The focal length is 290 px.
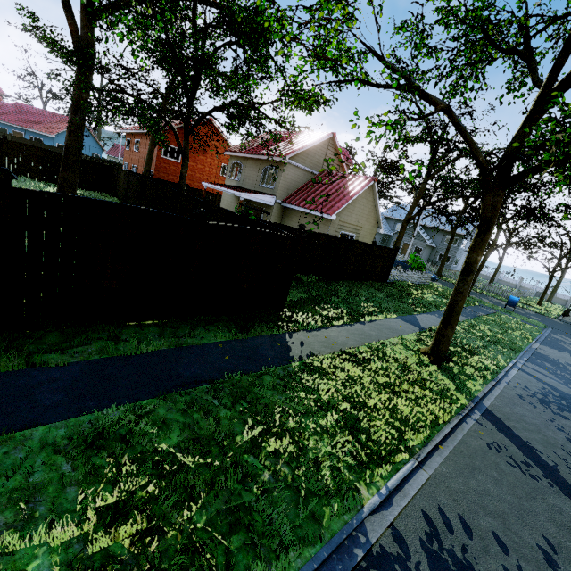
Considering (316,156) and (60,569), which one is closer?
(60,569)

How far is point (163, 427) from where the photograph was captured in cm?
391

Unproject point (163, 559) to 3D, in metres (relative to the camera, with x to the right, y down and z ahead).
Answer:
(-1.12, 2.53, 2.63)

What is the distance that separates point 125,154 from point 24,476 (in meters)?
44.7

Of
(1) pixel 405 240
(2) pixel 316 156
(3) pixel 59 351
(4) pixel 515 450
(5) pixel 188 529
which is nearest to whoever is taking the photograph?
(5) pixel 188 529

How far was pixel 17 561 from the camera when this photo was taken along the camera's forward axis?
2342mm

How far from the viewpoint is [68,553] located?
248cm

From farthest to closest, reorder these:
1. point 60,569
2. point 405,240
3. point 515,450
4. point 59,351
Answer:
1. point 405,240
2. point 515,450
3. point 59,351
4. point 60,569

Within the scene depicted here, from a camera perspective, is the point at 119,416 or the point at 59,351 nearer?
the point at 119,416

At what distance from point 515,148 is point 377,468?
8351mm

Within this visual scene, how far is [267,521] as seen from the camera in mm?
3168

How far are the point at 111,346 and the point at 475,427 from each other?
759 centimetres

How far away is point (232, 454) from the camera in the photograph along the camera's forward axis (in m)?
3.80

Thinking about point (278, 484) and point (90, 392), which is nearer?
point (278, 484)

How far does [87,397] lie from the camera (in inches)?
158

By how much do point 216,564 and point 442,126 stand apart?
73.5 ft

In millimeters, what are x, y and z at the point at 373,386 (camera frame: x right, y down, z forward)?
(1982, 2283, 6438)

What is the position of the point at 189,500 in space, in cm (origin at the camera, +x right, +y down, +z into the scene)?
(-106, 237, 316)

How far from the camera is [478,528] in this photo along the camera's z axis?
151 inches

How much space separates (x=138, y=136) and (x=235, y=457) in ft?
132

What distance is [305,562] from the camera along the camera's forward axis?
2957 millimetres

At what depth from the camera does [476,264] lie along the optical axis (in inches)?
323

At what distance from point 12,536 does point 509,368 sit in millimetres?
13187
